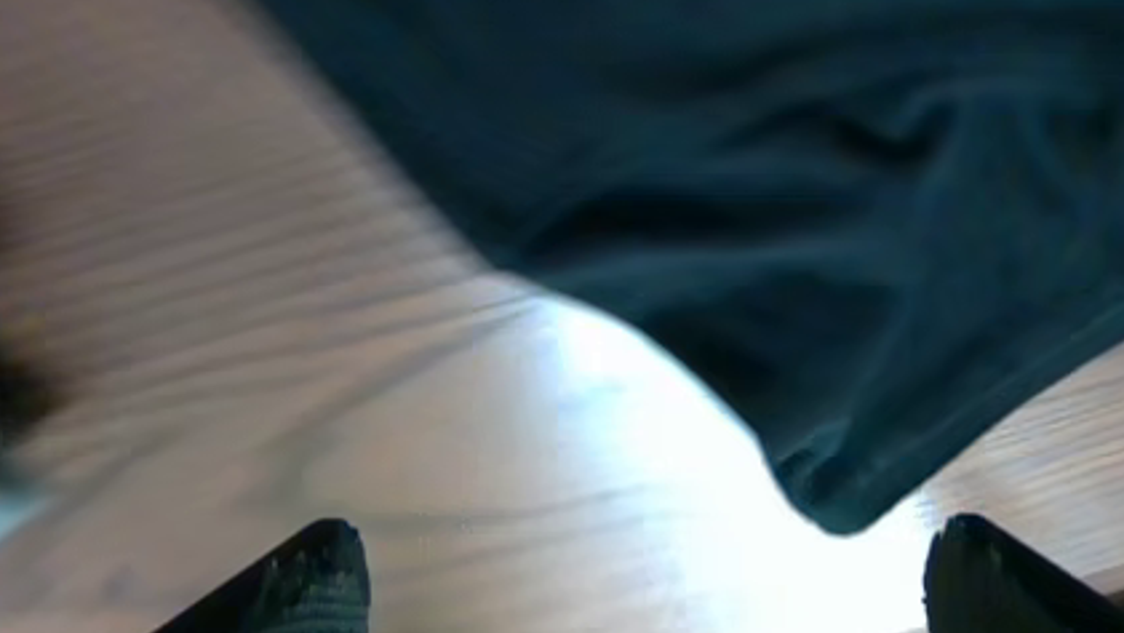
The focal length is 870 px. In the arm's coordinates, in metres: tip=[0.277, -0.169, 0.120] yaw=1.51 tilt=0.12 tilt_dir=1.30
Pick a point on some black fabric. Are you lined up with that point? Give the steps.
Black fabric: pixel (807, 44)
Going straight down, the gripper lands at: (584, 145)
Gap right in the picture ≈ 0.053 m
Gap up in the picture ≈ 0.024 m
Picture right, in the arm's axes = (cos(yaw), sin(yaw)) = (cos(1.51), sin(1.51)) = (0.061, 0.998)
Picture up, in the arm's axes = (-sin(yaw), cos(yaw)) = (-0.998, 0.061)
Move = gap right * picture right + gap up * picture up = 0.053 * (0.061, 0.998) + 0.024 * (-0.998, 0.061) = (-0.021, 0.054) m
Target = tip + move = (0.277, -0.169) + (-0.021, 0.054) = (0.256, -0.115) m
Distance to move = sqrt((-0.021)^2 + 0.054^2) = 0.058 m
Lined up (within 0.02 m)? 0.058 >= 0.02, so no
